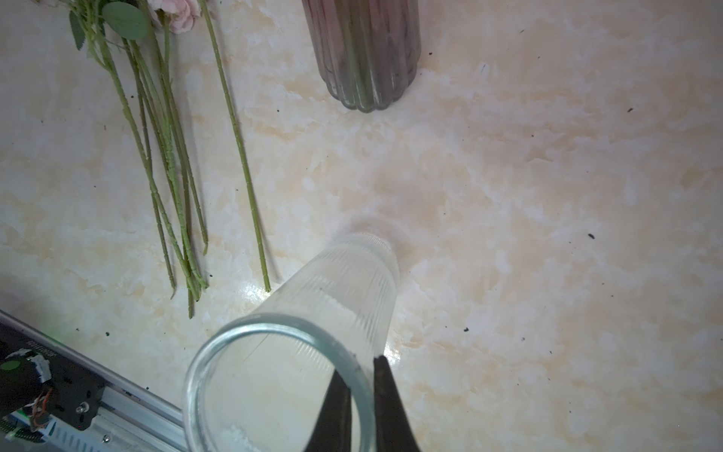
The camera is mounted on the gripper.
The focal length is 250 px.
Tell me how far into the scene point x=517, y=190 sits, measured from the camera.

26.3 centimetres

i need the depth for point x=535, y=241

26.3 centimetres

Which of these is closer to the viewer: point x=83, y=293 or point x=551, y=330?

point x=551, y=330

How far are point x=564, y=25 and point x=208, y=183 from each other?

41.4 centimetres

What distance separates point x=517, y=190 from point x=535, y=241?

5.3 centimetres

